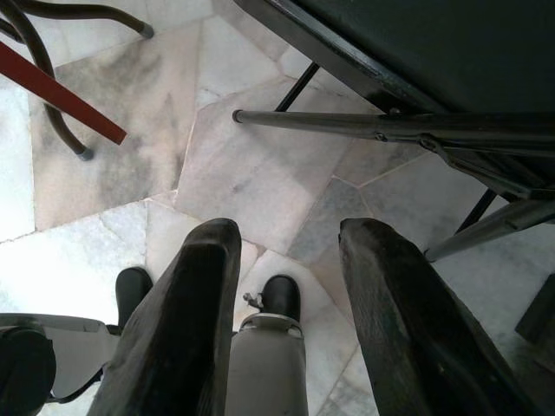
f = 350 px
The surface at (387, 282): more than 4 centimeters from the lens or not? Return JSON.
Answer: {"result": true}
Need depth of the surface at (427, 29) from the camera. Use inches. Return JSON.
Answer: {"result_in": 9.2}
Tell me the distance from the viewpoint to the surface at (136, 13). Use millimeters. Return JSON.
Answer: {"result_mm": 709}
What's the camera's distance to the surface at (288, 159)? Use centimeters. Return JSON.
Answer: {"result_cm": 66.4}
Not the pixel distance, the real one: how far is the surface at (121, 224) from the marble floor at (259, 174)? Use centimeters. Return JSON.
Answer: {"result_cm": 28.3}
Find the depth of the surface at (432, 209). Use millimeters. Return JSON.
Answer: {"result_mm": 636}
